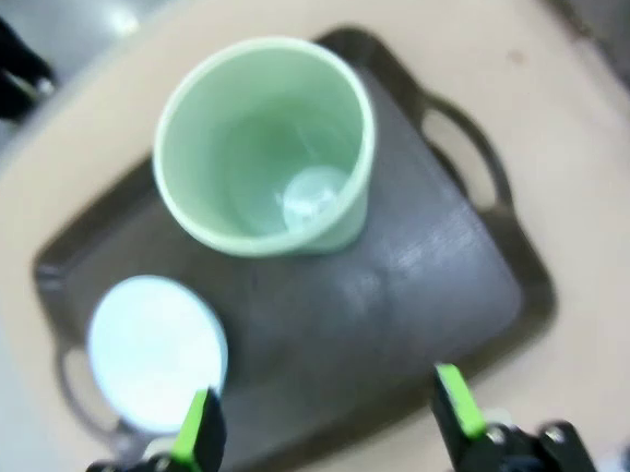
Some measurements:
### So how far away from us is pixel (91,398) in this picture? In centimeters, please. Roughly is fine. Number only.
29

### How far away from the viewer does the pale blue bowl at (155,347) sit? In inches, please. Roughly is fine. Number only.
11

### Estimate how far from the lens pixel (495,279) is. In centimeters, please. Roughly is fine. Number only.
28

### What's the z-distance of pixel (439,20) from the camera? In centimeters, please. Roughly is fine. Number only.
31

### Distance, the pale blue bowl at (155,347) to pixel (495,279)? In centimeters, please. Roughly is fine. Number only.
26

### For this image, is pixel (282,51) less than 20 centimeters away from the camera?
Yes.

